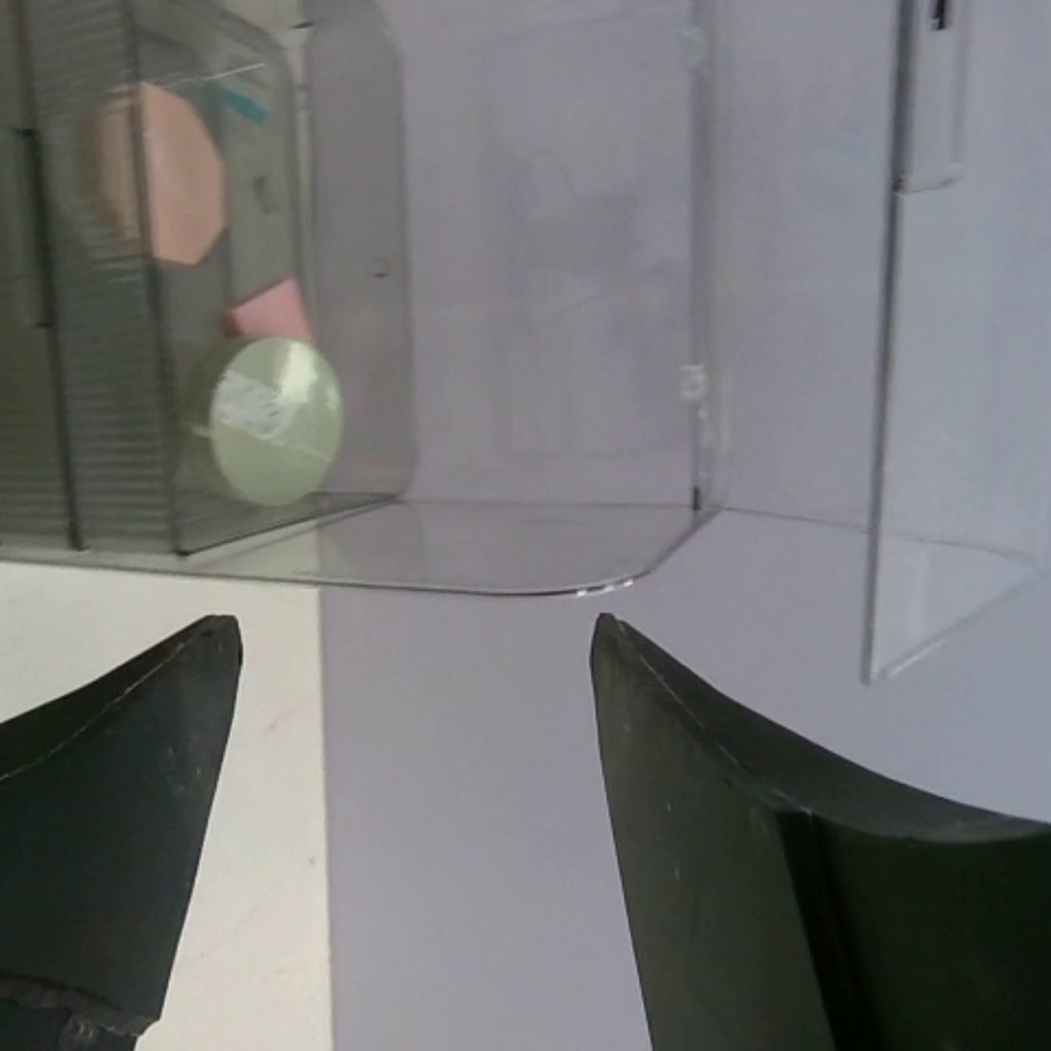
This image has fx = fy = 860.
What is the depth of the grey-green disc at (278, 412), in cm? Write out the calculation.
Physical size ≈ 7.8 cm
Edge pixels: (242, 500), (308, 342)
Size in pixels = √((308 − 242)² + (500 − 342)²) = 171 px
Distance from the camera = focal length × physical size ÷ size in pixels = 860 × 7.8 ÷ 171 = 39.2 cm
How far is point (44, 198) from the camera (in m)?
0.310
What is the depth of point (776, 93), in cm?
50.6
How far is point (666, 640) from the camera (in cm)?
57.5
